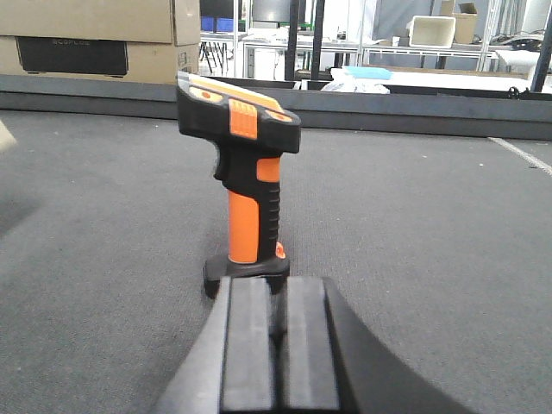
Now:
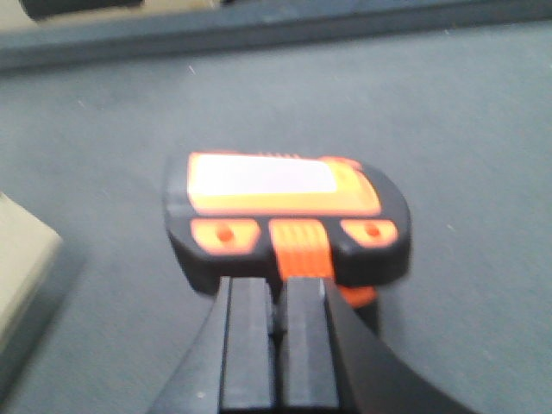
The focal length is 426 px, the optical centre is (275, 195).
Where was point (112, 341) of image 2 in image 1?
[74, 253]
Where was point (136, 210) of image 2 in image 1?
[100, 193]
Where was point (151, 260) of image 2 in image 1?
[110, 218]
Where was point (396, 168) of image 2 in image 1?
[307, 190]
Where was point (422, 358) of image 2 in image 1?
[306, 270]
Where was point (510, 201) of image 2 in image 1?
[380, 211]
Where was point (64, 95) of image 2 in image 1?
[40, 127]
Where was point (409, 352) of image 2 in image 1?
[298, 268]
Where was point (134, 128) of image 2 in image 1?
[103, 152]
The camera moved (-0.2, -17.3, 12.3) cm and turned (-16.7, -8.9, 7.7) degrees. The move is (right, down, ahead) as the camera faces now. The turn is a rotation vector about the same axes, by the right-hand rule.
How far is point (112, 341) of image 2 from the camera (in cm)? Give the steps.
Same point in image 1: (74, 253)
Lens distortion: small
With the camera's turn undone = (74, 253) rotated by (16.7, 8.9, -7.7) degrees = (152, 149)
Disparity in y = 149 - 341 = -192 px
Pixels from centre = 149 - 195 = -46 px
Depth = (focal length * move down - pixels from centre * move ahead) / disparity = (426 * (-17.3) - (-46) * 12.3) / (-192) = (-7369.8 - (-565.8)) / (-192) = -6804 / (-192) = 35.4 cm
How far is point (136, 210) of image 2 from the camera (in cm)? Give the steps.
Same point in image 1: (100, 193)
Lens distortion: small
With the camera's turn undone = (100, 193) rotated by (16.7, 8.9, -7.7) degrees = (162, 88)
Disparity in y = 88 - 210 = -122 px
Pixels from centre = 88 - 195 = -107 px
Depth = (focal length * move down - pixels from centre * move ahead) / disparity = (426 * (-17.3) - (-107) * 12.3) / (-122) = (-7369.8 - (-1316.1)) / (-122) = -6053.7 / (-122) = 49.6 cm
